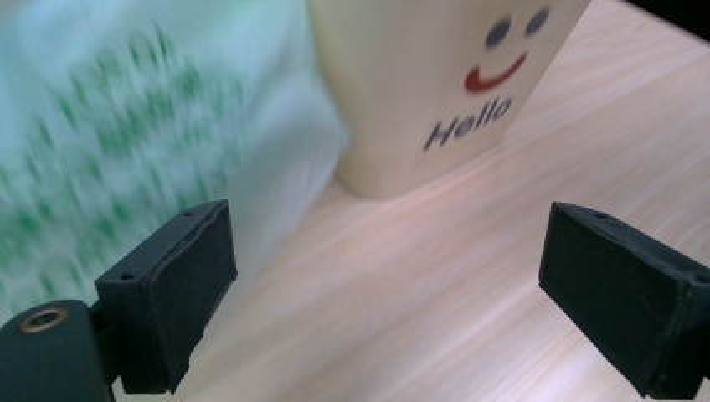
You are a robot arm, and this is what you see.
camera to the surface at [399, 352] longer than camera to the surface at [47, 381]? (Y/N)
Y
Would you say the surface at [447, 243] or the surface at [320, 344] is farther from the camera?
The farther one is the surface at [447, 243].
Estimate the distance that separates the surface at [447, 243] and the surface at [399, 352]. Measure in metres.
roughly 0.073 meters
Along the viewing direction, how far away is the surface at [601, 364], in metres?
That's 0.188 meters.
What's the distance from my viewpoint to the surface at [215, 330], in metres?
Around 0.179 meters.
